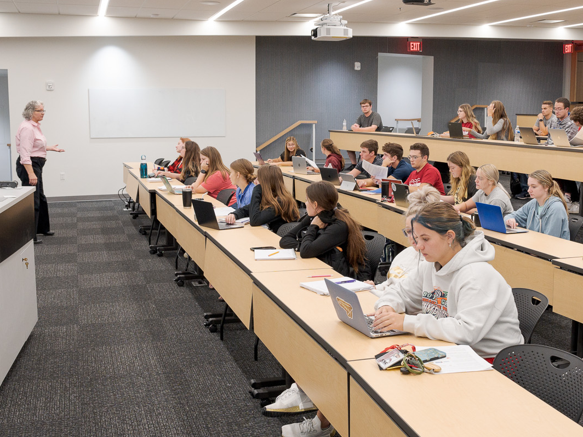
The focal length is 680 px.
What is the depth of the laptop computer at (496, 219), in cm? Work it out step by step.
Edges: (479, 221), (527, 229)
Real size ≈ 36.5 cm
Apparent size = √((527 - 479)² + (229 - 221)²) = 49 px
Distance from the camera = focal length · real size / apparent size = 680 · 36.5 / 49 = 506.5 cm
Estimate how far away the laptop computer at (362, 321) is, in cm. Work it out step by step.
Edges: (324, 280), (394, 334)
Real size ≈ 36.0 cm
Apparent size = √((394 - 324)² + (334 - 280)²) = 88 px
Distance from the camera = focal length · real size / apparent size = 680 · 36.0 / 88 = 278.2 cm
